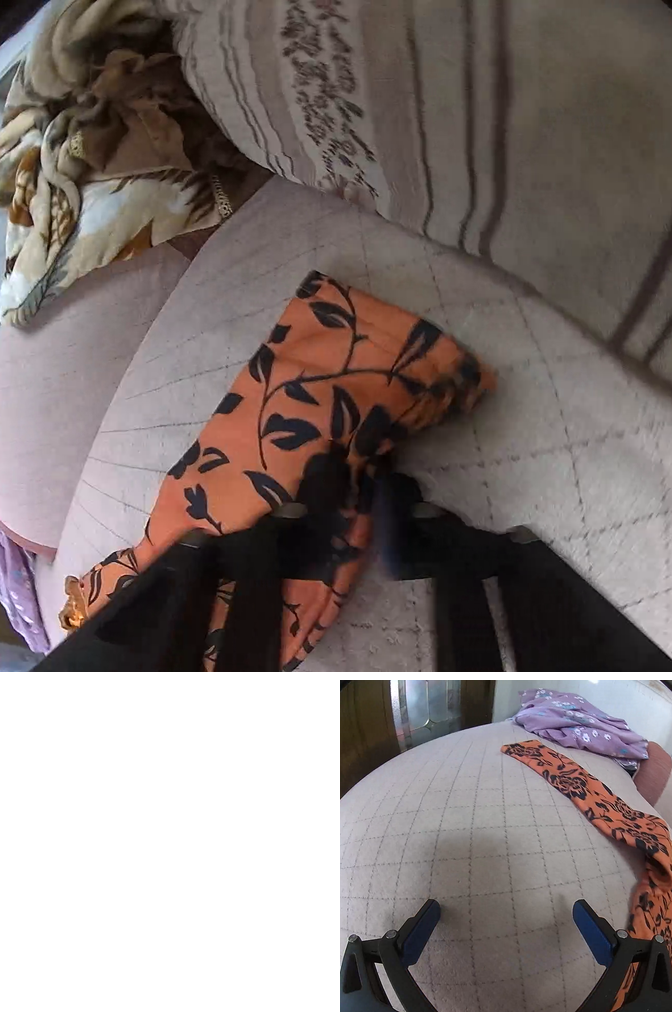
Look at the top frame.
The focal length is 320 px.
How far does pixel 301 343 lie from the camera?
0.497 ft

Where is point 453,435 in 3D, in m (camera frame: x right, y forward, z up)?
(0.046, 0.114, -0.039)

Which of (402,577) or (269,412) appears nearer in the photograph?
(402,577)

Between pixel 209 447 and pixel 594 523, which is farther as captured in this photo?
pixel 209 447

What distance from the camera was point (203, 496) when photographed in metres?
0.14

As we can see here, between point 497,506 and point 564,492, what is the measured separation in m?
0.03

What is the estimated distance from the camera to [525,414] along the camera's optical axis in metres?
0.10

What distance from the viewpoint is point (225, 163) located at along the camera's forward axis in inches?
12.49

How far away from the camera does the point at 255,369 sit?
0.525 ft

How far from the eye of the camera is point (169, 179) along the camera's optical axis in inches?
11.85

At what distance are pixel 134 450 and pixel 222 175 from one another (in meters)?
0.31

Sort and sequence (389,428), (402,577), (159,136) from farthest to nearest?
(159,136)
(389,428)
(402,577)

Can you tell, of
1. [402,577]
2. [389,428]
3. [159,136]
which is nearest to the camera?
[402,577]

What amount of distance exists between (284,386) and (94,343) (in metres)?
0.34

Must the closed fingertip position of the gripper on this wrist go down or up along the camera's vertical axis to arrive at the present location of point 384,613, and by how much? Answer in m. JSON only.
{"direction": "down", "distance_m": 0.062}

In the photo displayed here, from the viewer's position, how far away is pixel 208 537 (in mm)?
72

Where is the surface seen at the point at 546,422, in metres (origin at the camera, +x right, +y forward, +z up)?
(0.078, 0.096, -0.031)

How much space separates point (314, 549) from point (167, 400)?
21.4 cm

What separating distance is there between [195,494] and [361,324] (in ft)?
0.40

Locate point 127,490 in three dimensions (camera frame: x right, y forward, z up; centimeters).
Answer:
(-20.5, 23.4, -14.2)

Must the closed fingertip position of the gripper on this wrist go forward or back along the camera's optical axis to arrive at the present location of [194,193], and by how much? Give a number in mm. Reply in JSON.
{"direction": "forward", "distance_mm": 192}

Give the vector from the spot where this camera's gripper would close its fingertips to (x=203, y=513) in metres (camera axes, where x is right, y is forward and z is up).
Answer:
(-0.077, 0.008, -0.040)

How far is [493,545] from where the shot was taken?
63 millimetres

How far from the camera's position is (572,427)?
0.295 ft

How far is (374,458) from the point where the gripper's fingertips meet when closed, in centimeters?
1.0

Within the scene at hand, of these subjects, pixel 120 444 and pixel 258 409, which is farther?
pixel 120 444

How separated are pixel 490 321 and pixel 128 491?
0.32 meters
